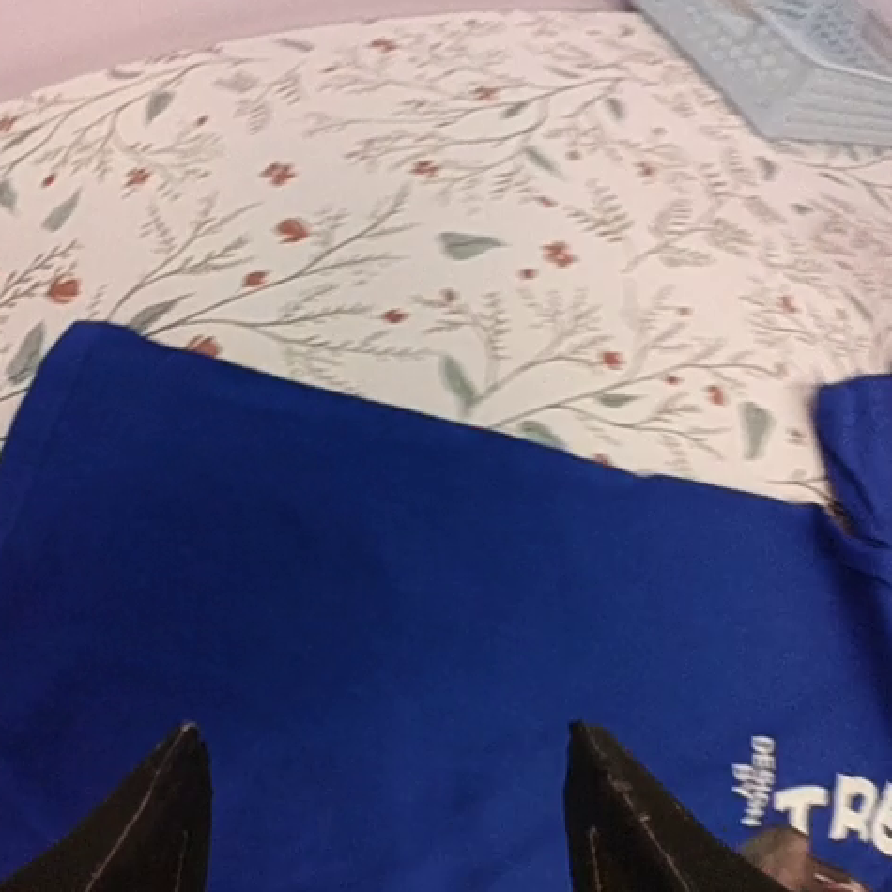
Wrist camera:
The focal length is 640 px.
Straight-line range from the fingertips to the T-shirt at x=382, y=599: 11.7 centimeters.
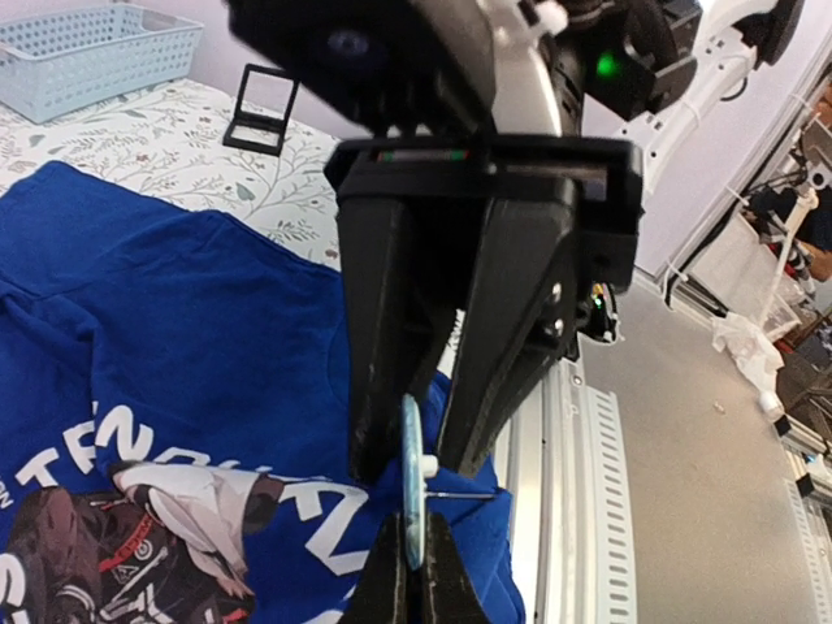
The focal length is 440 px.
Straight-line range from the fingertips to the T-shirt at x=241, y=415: 17.2 centimeters.
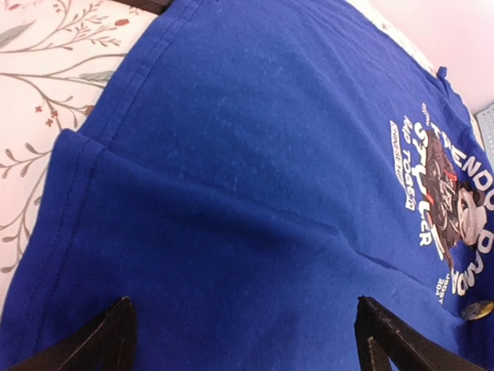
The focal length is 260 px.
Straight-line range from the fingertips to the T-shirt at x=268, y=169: 7.7 centimeters.
